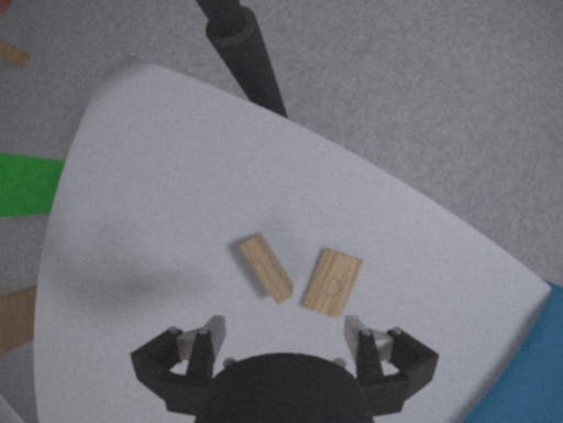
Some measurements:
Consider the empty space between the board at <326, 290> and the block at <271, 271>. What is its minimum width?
0.022 m.
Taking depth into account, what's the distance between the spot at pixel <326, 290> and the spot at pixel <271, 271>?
0.097 m.
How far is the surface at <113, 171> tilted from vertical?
90°.
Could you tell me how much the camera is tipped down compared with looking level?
83°.
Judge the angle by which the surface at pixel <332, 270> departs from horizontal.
0°.
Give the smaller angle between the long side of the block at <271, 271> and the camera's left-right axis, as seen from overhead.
58°.
